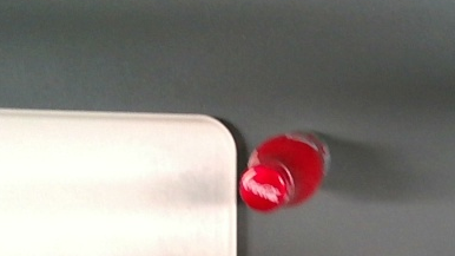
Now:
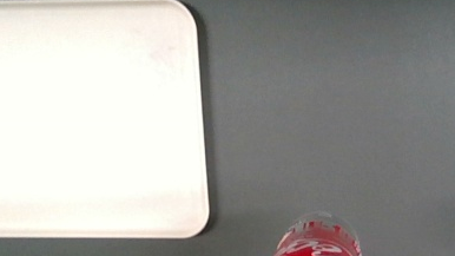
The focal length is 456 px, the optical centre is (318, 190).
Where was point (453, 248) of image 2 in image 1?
out of view
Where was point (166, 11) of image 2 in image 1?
[205, 129]
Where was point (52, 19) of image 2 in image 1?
[75, 131]
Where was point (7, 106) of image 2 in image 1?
[16, 221]
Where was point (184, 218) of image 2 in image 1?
out of view
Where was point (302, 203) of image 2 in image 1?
out of view
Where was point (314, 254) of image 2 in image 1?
out of view
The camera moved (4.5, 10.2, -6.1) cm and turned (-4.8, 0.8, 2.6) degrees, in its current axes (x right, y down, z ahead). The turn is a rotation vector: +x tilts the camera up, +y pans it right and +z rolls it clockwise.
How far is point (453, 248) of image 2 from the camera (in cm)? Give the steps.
Match in image 1: out of view, so can't triangulate
Depth by eye ≈ 53.1 cm
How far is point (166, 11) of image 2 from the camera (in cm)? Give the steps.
Match in image 1: (205, 129)
Lens distortion: small
Without the rotation = (205, 129) rotated by (4.8, -0.8, -2.6) degrees = (193, 95)
Disparity in y = 95 - 11 = 84 px
Pixels from centre = 95 - 190 = -95 px
Depth = (focal length · move down - pixels from centre · move ahead) / disparity = (456 · 10.2 - (-95) · (-6.1)) / 84 = (4651.2 - 579.5) / 84 = 4071.7 / 84 = 48.5 cm
